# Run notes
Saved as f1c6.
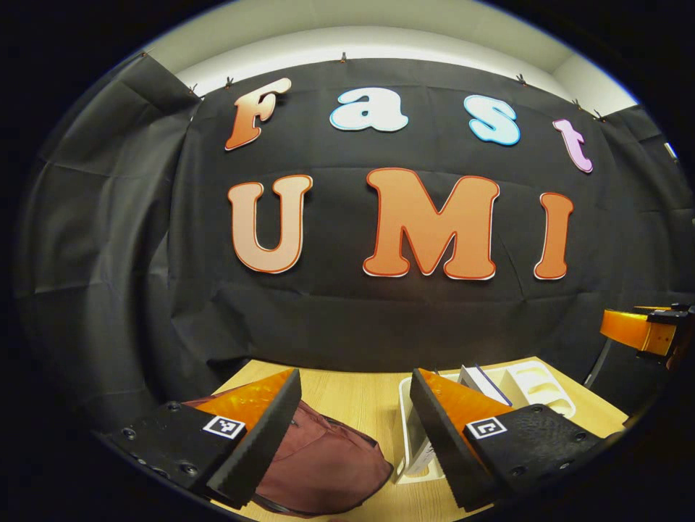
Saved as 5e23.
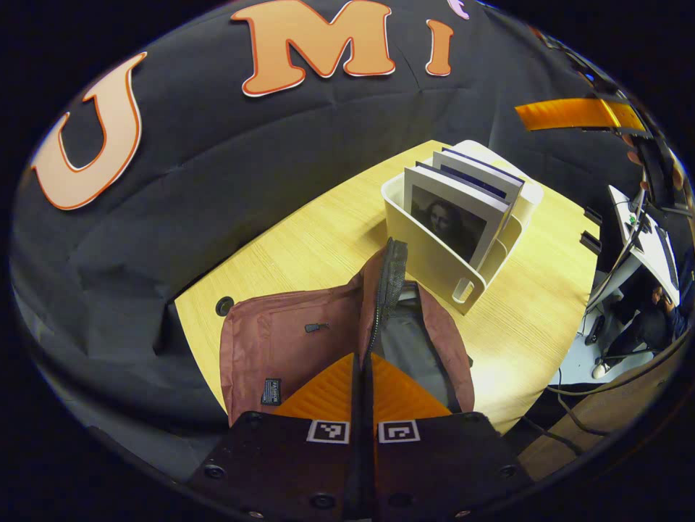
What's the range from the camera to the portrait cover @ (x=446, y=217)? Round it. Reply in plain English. About 32 cm from the camera.
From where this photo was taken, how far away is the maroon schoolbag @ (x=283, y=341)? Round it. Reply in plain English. 33 cm.
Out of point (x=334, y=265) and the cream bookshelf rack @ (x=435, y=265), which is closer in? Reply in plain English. The cream bookshelf rack @ (x=435, y=265) is in front.
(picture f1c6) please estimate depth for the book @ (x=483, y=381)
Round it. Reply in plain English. That's 31 cm.
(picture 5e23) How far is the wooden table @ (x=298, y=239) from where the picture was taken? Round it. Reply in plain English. Close to 58 cm.
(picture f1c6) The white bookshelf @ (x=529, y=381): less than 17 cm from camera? no
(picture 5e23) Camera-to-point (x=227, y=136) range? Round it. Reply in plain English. The camera is 34 cm from point (x=227, y=136).
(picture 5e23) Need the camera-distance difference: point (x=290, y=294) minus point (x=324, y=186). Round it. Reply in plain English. Just about -27 cm.
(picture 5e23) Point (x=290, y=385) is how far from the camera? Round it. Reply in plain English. The camera is 29 cm from point (x=290, y=385).
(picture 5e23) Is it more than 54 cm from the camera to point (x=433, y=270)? no
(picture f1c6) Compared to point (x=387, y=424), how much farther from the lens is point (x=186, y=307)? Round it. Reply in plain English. Looks like 23 cm.
